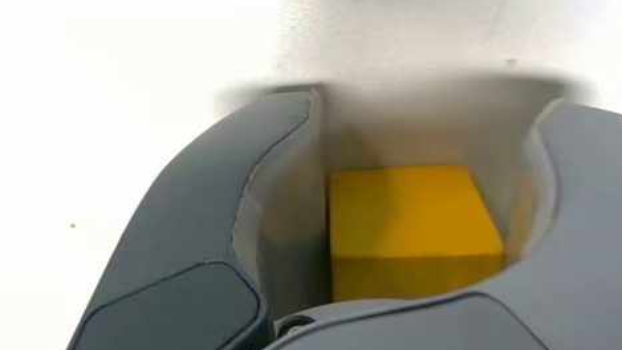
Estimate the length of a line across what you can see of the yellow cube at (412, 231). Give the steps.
Physical size ~ 3.8 cm
Opposite edges: (331, 235), (496, 228)
Size in the image = sqrt((496 - 331)**2 + (235 - 228)**2) = 165 px
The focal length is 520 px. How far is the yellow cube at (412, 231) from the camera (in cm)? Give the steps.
Depth = focal length * physical size / size in the image = 520 * 3.8 / 165 = 12.0 cm
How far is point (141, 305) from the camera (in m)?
0.073
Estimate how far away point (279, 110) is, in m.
0.112
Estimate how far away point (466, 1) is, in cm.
11.9
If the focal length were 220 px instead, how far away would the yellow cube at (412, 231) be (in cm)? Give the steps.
Depth = focal length * physical size / size in the image = 220 * 3.8 / 165 = 5.1 cm
